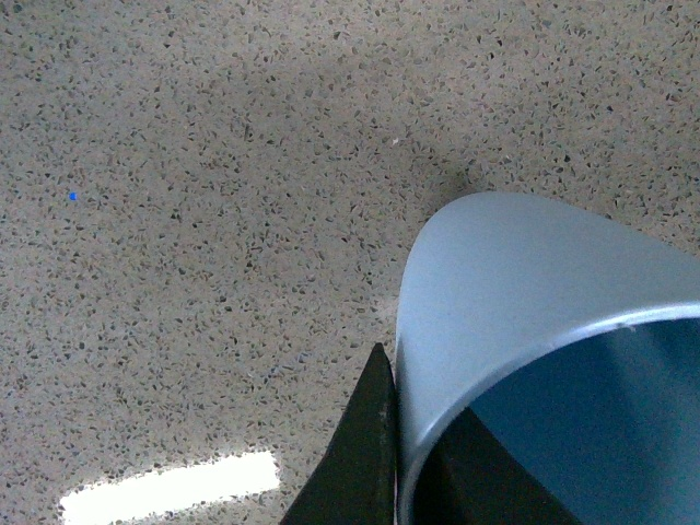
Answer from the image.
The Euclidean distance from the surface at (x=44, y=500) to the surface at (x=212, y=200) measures 15.8 cm.
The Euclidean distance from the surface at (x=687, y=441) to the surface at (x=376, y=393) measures 8.0 cm.
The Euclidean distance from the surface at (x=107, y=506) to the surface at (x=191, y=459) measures 4.6 cm.
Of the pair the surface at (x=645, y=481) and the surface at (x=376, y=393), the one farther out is the surface at (x=645, y=481).
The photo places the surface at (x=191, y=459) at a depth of 19.7 cm.
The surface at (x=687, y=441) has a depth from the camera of 10.2 cm.
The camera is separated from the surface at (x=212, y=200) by 18.6 cm.
